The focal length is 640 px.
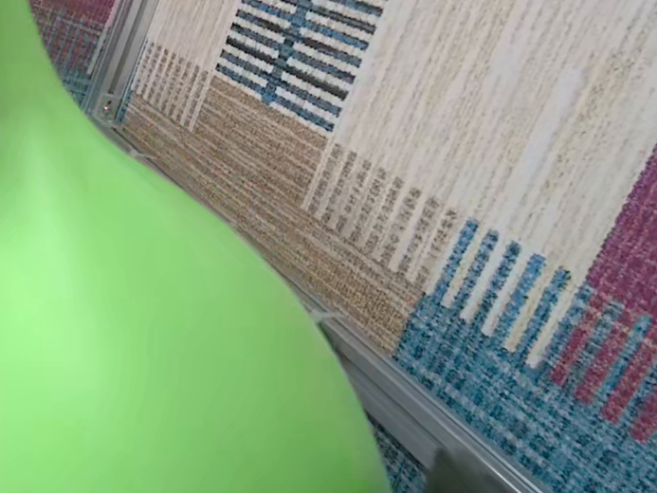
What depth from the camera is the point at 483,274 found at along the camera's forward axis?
501mm

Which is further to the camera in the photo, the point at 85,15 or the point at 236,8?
the point at 85,15

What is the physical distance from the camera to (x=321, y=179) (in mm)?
572

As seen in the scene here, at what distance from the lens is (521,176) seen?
48.5 centimetres

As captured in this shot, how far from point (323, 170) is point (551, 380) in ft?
0.687

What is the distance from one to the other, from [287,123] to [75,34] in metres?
0.288

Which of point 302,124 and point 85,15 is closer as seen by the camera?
point 302,124

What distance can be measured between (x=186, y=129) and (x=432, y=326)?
306 millimetres

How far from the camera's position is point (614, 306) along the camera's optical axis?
0.460m

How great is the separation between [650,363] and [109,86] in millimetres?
551

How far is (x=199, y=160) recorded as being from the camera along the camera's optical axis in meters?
0.655

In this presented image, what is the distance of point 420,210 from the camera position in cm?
52.4

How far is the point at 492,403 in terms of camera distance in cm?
50.2

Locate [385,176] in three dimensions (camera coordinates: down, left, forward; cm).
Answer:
(-5.3, -3.9, 54.0)

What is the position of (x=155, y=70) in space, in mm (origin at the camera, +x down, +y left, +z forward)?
(-185, 192, 700)

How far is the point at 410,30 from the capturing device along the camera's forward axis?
20.74 inches

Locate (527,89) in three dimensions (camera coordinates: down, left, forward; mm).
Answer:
(-101, -124, 481)

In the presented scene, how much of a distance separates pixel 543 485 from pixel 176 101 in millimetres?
436

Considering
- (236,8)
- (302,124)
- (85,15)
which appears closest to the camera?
(302,124)

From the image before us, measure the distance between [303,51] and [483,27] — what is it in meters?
0.154

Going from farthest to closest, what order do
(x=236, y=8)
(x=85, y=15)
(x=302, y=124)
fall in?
(x=85, y=15), (x=236, y=8), (x=302, y=124)

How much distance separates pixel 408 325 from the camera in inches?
21.00
